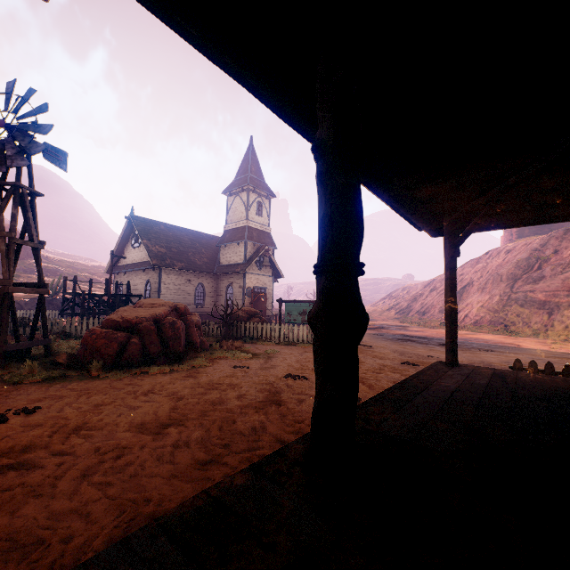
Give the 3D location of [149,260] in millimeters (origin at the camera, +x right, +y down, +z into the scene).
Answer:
(-12286, -2216, 25781)

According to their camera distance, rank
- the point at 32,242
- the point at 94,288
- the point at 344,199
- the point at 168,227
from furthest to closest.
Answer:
the point at 94,288, the point at 168,227, the point at 32,242, the point at 344,199

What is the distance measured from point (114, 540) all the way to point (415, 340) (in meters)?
18.6

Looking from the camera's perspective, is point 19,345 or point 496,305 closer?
point 19,345

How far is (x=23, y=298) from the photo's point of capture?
2745 centimetres

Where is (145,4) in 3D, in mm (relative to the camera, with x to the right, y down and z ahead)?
(-820, -1653, 1677)

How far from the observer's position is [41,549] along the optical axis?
2186 mm

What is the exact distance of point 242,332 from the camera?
15.6 m

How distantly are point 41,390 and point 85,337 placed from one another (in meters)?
2.01

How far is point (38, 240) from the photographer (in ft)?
30.2

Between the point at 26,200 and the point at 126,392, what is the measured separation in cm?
721

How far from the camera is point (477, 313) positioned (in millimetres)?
33875

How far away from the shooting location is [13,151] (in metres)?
8.37

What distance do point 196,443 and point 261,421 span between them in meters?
1.18

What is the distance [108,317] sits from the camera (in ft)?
27.6

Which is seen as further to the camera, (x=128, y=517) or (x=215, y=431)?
(x=215, y=431)

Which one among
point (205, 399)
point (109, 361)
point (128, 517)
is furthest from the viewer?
point (109, 361)

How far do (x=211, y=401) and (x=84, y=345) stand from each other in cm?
465

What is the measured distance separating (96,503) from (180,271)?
24591 mm

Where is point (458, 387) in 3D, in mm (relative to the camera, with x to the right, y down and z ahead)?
(2158, 1282, 3551)

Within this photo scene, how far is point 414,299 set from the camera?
57531 mm

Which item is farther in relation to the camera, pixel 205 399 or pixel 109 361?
pixel 109 361

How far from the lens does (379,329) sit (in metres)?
26.6
